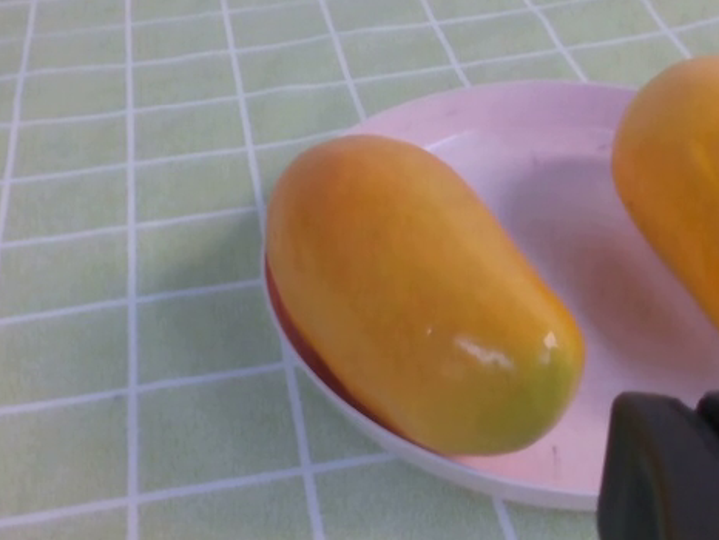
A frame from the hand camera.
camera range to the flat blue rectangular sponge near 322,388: Not in this picture
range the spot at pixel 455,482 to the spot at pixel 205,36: 27.1 centimeters
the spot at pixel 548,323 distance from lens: 21.8 centimeters
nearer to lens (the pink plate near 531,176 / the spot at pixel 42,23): The pink plate near 531,176
